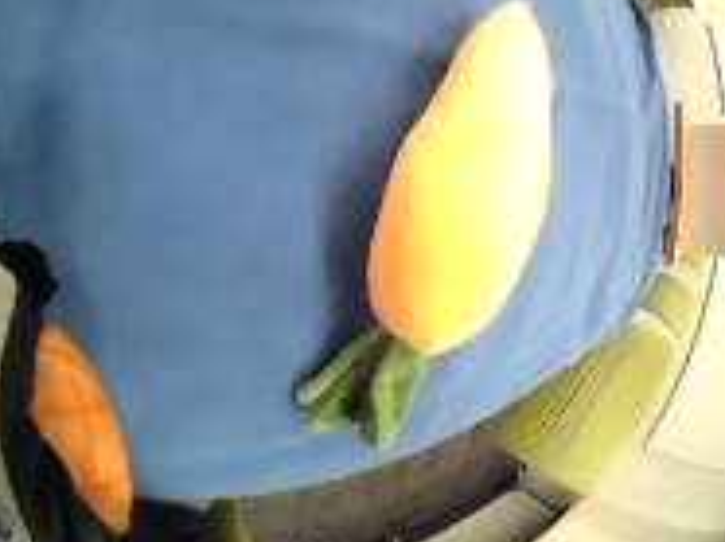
How far off is the spot at (422, 298) from whoever took this picture?
Close to 10.9cm.
How far off is the spot at (348, 380) from whoever took this picture?
Close to 14.8cm.
How far off is the spot at (493, 251) from whoever took this picture?
Close to 9.7cm.
How far off is the spot at (450, 278) from whoever took this picture?
Close to 10.3cm.
How far off is the spot at (438, 313) from whoever took this picture?
Close to 11.1cm.
